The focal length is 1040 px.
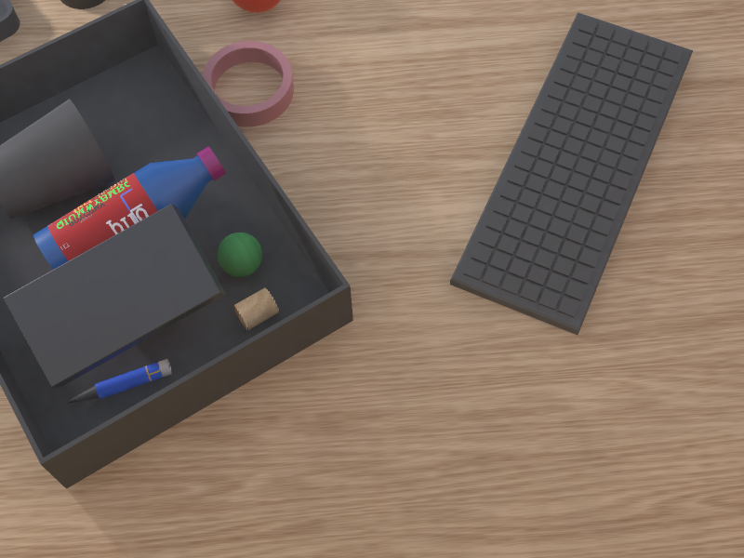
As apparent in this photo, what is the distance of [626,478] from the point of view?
0.917m

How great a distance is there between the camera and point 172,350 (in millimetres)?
977

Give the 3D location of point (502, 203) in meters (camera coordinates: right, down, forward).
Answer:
(0.129, -0.075, 1.025)

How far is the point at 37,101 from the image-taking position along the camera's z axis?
1.105 m

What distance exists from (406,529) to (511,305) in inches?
9.15

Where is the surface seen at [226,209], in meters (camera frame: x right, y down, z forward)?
(-0.146, -0.069, 1.045)

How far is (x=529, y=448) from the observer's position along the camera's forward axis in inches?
36.65

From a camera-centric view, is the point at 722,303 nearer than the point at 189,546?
No

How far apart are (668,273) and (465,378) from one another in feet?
0.743

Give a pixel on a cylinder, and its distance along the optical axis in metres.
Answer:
[256, 309], 0.966 metres

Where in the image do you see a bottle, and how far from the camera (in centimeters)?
(128, 205), 92.9 centimeters

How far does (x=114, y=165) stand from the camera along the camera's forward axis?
107.1 cm

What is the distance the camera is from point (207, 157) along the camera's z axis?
0.955 meters

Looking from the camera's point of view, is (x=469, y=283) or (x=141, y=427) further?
(x=469, y=283)

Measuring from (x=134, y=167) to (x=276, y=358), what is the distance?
26.8 cm

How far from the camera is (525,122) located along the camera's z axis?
1.073 metres

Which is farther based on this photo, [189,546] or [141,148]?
[141,148]

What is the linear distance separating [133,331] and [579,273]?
0.416 metres

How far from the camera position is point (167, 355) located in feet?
3.198
